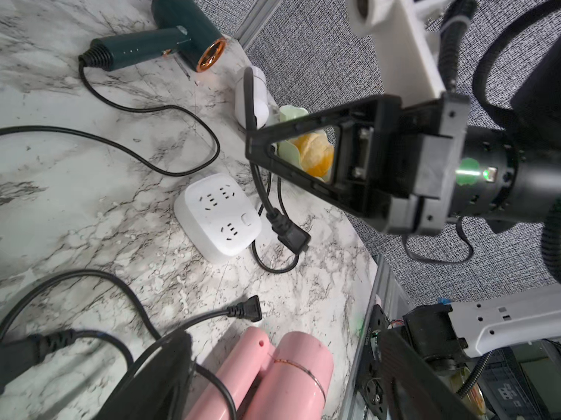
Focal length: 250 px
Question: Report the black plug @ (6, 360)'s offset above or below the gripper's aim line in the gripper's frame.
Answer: down 52 mm

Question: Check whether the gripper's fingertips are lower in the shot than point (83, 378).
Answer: no

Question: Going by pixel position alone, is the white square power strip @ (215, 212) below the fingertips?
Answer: no

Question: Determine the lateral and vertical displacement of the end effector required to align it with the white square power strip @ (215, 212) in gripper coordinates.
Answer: left 78 mm and down 57 mm

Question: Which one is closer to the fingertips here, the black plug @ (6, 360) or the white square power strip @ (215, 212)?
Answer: the black plug

